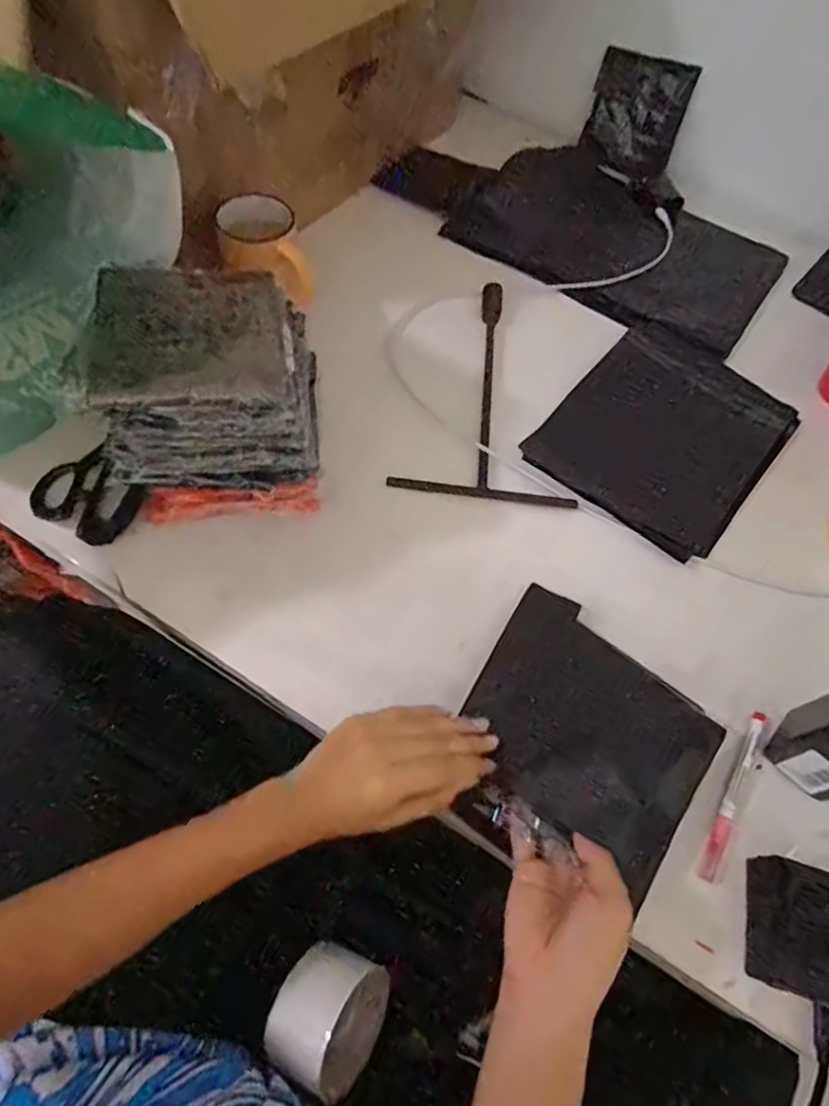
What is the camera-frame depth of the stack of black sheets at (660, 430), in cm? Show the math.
Edge pixels: (580, 380), (749, 492)
True size parallel to the image plane ≈ 21.2 cm
Apparent size = √((749 - 580)² + (492 - 380)²) = 203 px
Focal length ≈ 610 px
Distance = focal length × true size / apparent size = 610 × 21.2 / 203 = 63.7 cm
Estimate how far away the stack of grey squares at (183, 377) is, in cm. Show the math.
Edge pixels: (80, 377), (316, 377)
True size parallel to the image plane ≈ 17.9 cm
Apparent size = 316 - 80 = 236 px
Distance = focal length × true size / apparent size = 610 × 17.9 / 236 = 46.3 cm
